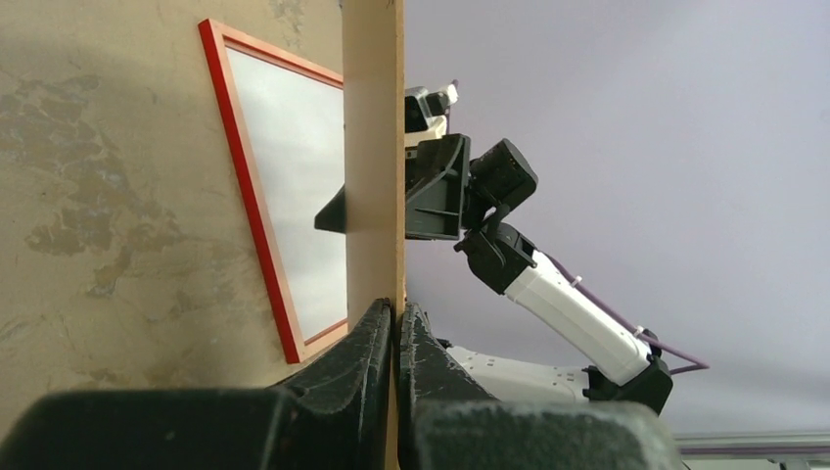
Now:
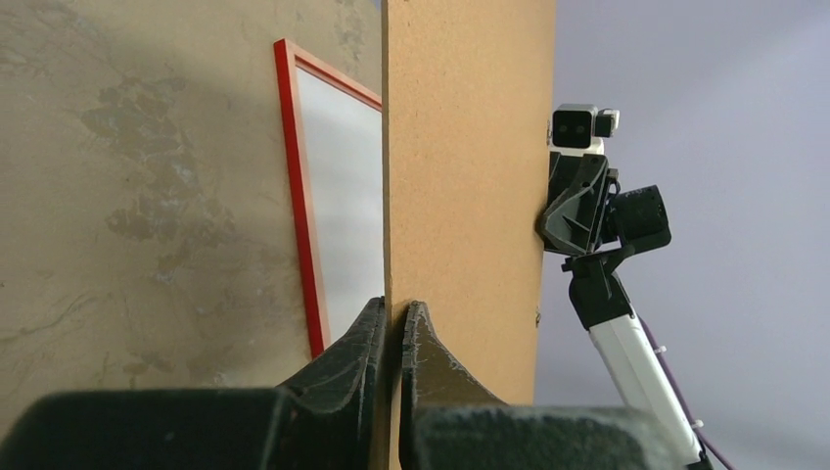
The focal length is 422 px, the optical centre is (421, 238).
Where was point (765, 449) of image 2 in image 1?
[735, 379]
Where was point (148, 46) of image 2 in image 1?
[44, 43]
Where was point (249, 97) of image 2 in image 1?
[176, 87]
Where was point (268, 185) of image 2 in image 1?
[211, 178]
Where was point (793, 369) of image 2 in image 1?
[757, 301]
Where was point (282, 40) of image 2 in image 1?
[206, 21]
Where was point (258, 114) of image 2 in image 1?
[190, 104]
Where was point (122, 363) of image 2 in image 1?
[69, 384]
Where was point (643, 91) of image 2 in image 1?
[598, 36]
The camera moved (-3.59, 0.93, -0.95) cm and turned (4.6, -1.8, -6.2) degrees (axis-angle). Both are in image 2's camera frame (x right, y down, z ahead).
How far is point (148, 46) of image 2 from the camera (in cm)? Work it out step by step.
Match in image 1: (44, 43)
Lens distortion: small
Corrected for the turn = (44, 43) rotated by (-4.6, 1.8, 6.2) degrees = (100, 51)
Disparity in x = 100 - 148 = -48 px
Pixels from centre = 100 - 421 = -321 px
Depth = (focal length * move right - pixels from centre * move ahead) / disparity = (422 * (-3.59) - (-321) * (-0.95)) / (-48) = (-1514.98 - 304.95) / (-48) = -1819.93 / (-48) = 37.9 cm
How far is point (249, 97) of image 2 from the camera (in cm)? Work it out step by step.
Match in image 1: (176, 87)
Lens distortion: small
Corrected for the turn = (176, 87) rotated by (-4.6, 1.8, 6.2) degrees = (215, 103)
Disparity in x = 215 - 249 = -34 px
Pixels from centre = 215 - 421 = -206 px
Depth = (focal length * move right - pixels from centre * move ahead) / disparity = (422 * (-3.59) - (-206) * (-0.95)) / (-34) = (-1514.98 - 195.7) / (-34) = -1710.68 / (-34) = 50.3 cm
